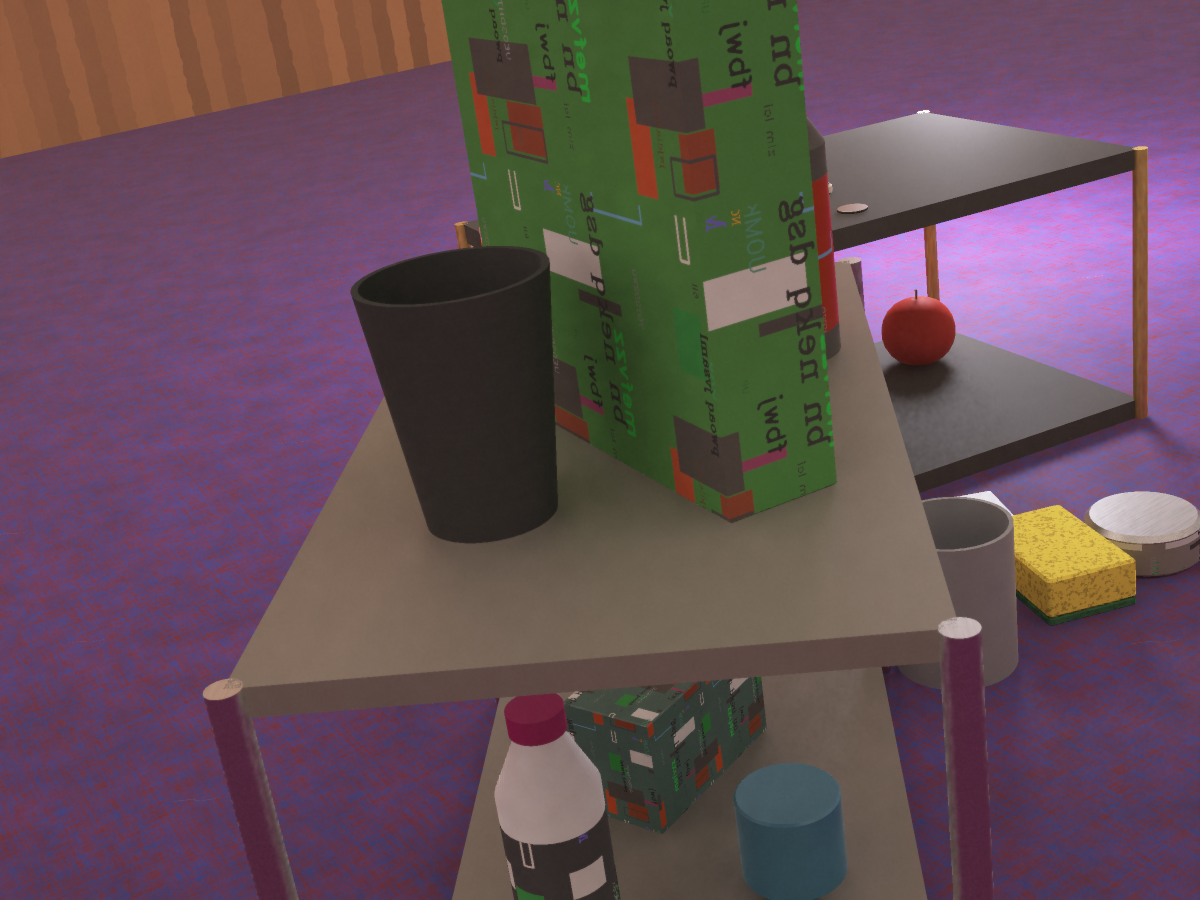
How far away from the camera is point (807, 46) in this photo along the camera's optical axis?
144.93 inches

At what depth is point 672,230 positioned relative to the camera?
600 millimetres

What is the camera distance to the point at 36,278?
99.13 inches

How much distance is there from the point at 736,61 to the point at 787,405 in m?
0.141

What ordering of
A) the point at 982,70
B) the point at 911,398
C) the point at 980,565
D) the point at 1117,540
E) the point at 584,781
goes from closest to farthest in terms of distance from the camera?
the point at 584,781 → the point at 980,565 → the point at 1117,540 → the point at 911,398 → the point at 982,70

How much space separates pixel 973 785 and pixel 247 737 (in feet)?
0.864

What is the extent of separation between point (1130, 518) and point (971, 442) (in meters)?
0.229

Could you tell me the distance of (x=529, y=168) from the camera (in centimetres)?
69.8

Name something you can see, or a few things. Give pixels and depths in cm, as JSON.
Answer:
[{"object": "sponge", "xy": [1069, 567], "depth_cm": 108.7}, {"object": "box", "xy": [664, 742], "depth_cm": 89.4}]

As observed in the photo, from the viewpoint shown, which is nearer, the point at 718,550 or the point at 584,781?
the point at 718,550

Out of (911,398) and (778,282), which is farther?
(911,398)

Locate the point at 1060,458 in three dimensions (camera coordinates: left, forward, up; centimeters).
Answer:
(-40.4, 134.4, -0.7)

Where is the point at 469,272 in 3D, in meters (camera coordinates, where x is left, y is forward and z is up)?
(0.057, 0.669, 0.077)

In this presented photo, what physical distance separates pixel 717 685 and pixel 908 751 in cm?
13.8

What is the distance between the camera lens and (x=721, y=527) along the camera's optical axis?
62.9cm

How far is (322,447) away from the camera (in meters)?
1.616

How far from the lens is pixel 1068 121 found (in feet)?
8.398

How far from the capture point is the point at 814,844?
821 mm
